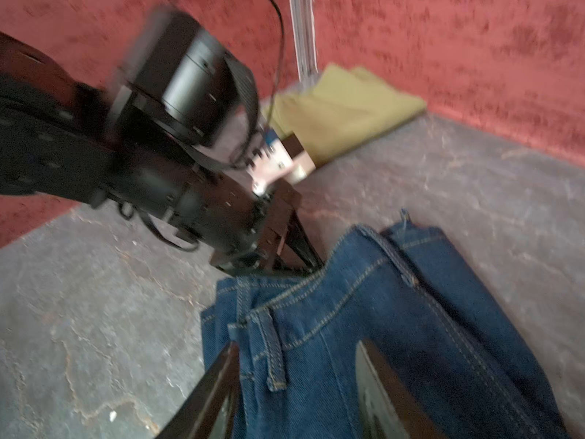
(1) How far to go forward till I'm level with the cloth at pixel 397,290 in inches? A rough figure will do. Just the number.
Solution: 4
(2) How much do the fingers need to go left or right to get in line with the cloth at pixel 397,290 in inches? A rough figure will do.
Solution: right by 3
